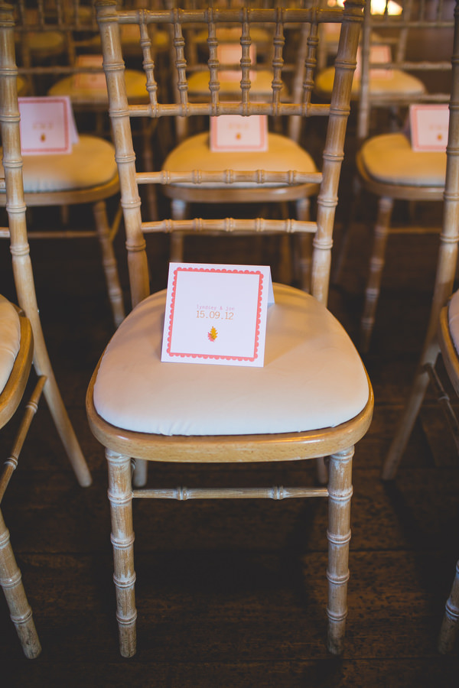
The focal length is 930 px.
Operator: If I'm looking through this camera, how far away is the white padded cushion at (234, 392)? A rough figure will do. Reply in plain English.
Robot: Along the camera's viewing axis, the white padded cushion at (234, 392) is 131 centimeters out.
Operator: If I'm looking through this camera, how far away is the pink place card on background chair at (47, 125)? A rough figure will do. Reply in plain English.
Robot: Along the camera's viewing axis, the pink place card on background chair at (47, 125) is 213 centimeters out.
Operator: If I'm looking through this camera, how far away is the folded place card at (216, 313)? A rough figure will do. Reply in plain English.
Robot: Along the camera's viewing axis, the folded place card at (216, 313) is 138 centimeters out.
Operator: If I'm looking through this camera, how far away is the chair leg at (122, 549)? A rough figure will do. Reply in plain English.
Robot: Along the camera's viewing axis, the chair leg at (122, 549) is 142 centimeters out.
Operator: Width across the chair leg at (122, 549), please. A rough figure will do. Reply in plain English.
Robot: A grasp on the chair leg at (122, 549) requires a jaw opening of about 3 centimeters.
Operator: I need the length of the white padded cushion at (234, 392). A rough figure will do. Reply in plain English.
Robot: The overall length of the white padded cushion at (234, 392) works out to 39 centimeters.
